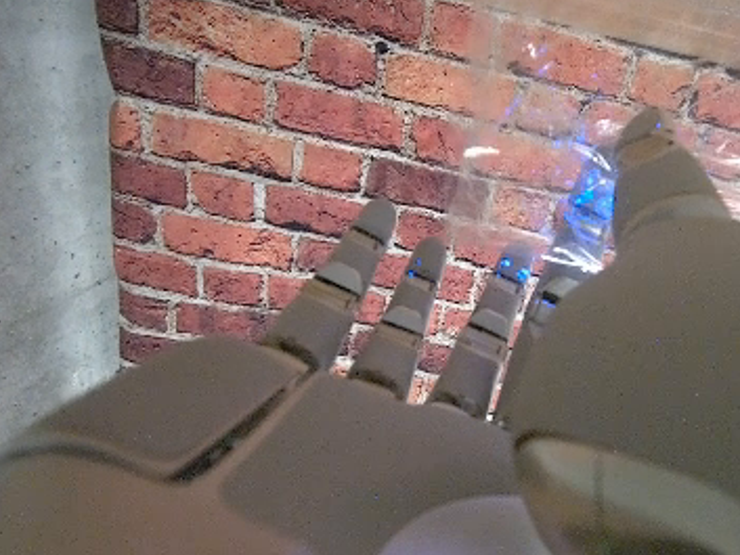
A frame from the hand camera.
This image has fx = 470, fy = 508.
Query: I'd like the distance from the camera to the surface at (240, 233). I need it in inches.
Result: It's 31 inches away.
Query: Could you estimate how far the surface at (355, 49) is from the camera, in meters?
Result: It's roughly 0.68 meters from the lens.
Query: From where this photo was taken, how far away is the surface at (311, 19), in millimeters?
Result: Looks like 675 millimeters.
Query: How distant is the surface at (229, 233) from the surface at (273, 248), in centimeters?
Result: They're about 7 centimeters apart.
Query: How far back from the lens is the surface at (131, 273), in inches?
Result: Around 34 inches.
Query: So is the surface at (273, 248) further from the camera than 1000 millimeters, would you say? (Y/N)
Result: N
